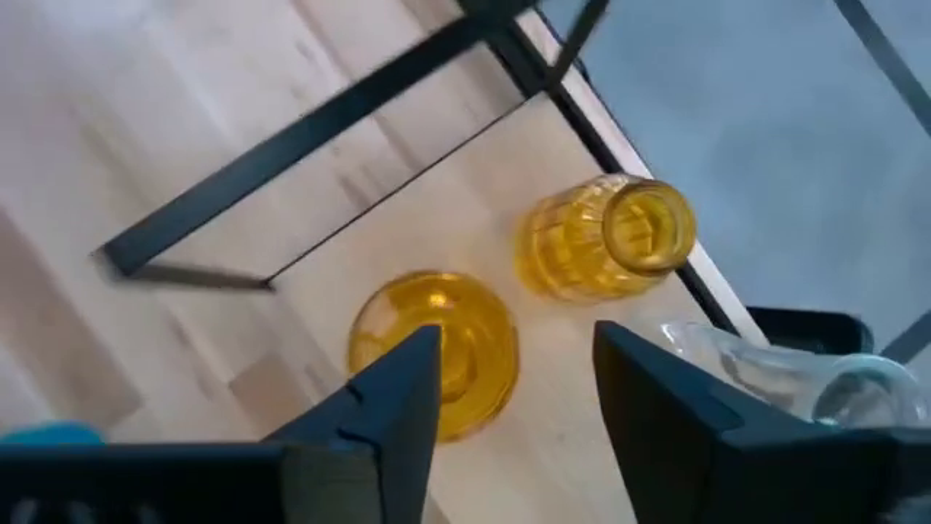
In the gripper frame, how far must I translate up or down so I'm aligned with the black frame rail seen at (127, 253)? (Unit: cm)
=> 1.3 up
What lateral offset do the fingertips have to make up to be aligned with the black frame rail seen at (127, 253)? (Unit: cm)
=> 10.6 left
How far away from the viewer does the black frame rail seen at (127, 253) sit? (Unit: cm) Number only.
=> 12.8
